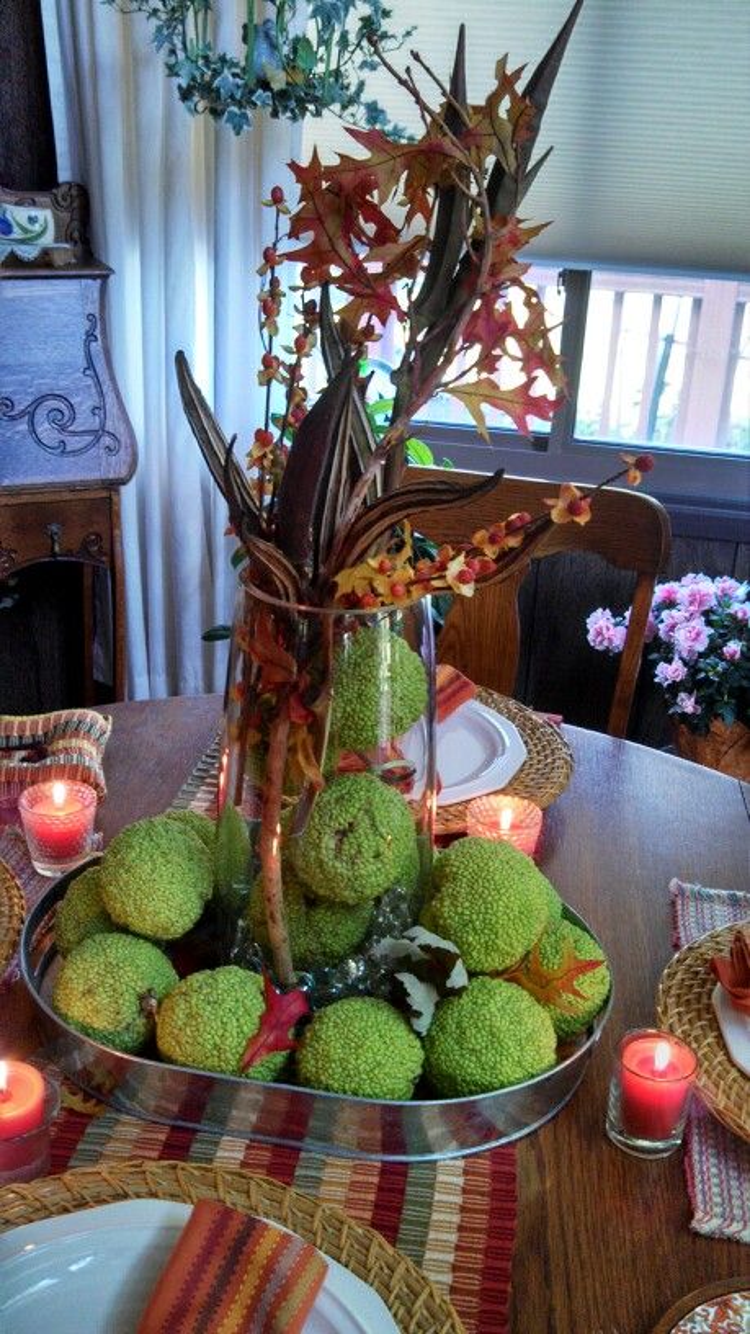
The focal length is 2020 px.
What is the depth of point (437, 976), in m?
1.338
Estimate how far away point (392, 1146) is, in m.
1.336
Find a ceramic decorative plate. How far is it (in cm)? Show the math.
Location: (468, 754)
Edges: (415, 769), (520, 738)
Size in the image = sqrt((520 - 415)**2 + (769 - 738)**2) = 109 px
True size ~ 9.9 cm
Distance = focal length * true size / size in the image = 2020 * 9.9 / 109 = 183.5 cm
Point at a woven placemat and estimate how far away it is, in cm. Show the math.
Location: (451, 819)
Edges: (180, 790), (572, 757)
Size in the image = sqrt((572 - 180)**2 + (790 - 757)**2) = 393 px
True size ~ 35.7 cm
Distance = focal length * true size / size in the image = 2020 * 35.7 / 393 = 183.5 cm
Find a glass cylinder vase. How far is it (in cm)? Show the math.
Location: (324, 783)
Edges: (321, 996), (334, 607)
Size in the image = sqrt((334 - 321)**2 + (996 - 607)**2) = 389 px
True size ~ 26.1 cm
Distance = focal length * true size / size in the image = 2020 * 26.1 / 389 = 135.5 cm
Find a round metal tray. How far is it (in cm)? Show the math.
Location: (285, 1099)
Edges: (44, 1035), (549, 1119)
Size in the image = sqrt((549 - 44)**2 + (1119 - 1035)**2) = 512 px
True size ~ 33.9 cm
Distance = focal length * true size / size in the image = 2020 * 33.9 / 512 = 133.7 cm
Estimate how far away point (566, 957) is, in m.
1.404
